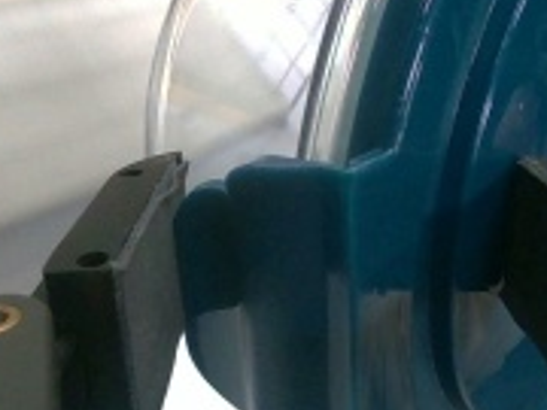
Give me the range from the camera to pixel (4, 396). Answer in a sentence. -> Its depth is about 2.5 in.
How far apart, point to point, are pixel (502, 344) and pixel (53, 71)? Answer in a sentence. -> That's roughly 13.3 in.
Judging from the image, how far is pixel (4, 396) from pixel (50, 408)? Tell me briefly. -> About 0.2 in.
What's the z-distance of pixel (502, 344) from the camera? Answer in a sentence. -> I'd say 5.0 in.
